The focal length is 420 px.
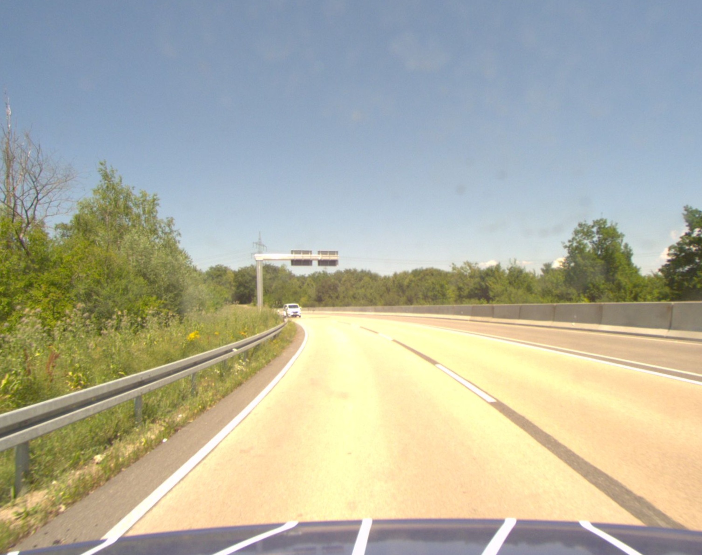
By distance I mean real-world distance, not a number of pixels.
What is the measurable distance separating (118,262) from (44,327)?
6.09 metres

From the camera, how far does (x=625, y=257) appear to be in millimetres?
31272

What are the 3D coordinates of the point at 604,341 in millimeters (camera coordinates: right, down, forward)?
(8495, 2161, 13714)

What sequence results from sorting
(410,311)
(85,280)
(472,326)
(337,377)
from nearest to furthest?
(337,377)
(85,280)
(472,326)
(410,311)

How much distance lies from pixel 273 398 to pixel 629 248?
35.7 meters

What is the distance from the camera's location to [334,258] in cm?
5423

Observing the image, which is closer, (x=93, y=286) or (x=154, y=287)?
(x=93, y=286)

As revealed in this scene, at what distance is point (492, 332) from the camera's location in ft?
65.4

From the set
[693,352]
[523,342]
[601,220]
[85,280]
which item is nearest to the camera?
[693,352]

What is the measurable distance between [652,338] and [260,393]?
12926 mm

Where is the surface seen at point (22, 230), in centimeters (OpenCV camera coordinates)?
(-1347, -185, 1819)

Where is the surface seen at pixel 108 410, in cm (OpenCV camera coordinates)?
(-287, 159, 506)

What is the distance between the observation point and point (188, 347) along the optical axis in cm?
1301

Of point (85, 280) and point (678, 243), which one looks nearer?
point (85, 280)

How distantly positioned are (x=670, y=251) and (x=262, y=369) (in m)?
26.1

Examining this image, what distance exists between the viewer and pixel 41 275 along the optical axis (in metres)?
19.6

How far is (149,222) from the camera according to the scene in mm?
31252

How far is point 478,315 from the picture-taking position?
96.5 feet

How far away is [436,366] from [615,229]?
31162mm

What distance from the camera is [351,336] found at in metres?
21.8

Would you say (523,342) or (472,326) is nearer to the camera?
(523,342)

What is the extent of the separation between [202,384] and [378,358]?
5.12 metres

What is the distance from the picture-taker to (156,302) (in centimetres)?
2334
